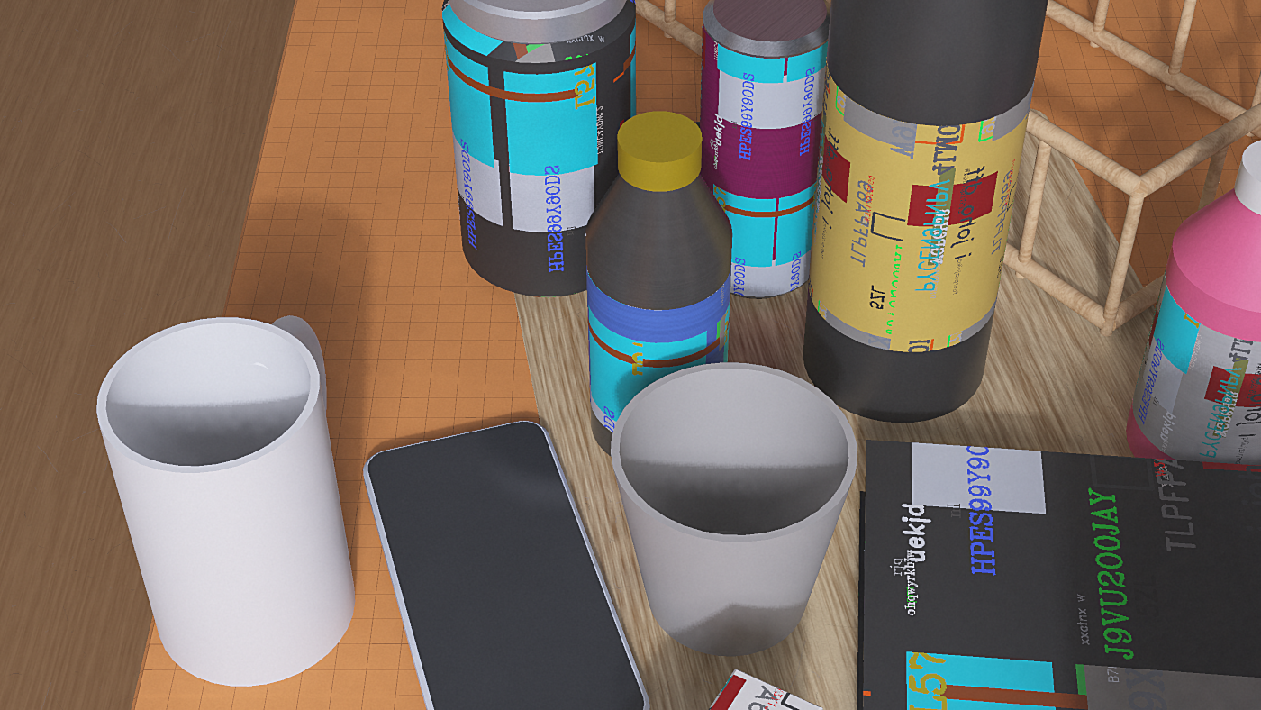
- the bottle at pixel (654,268) depth (from camera) (cm): 68.4
- camera depth of the can at pixel (764,133) (cm): 76.1
- Euclidean the bottle at pixel (654,268)–the cup at pixel (731,482) (cm): 8.9
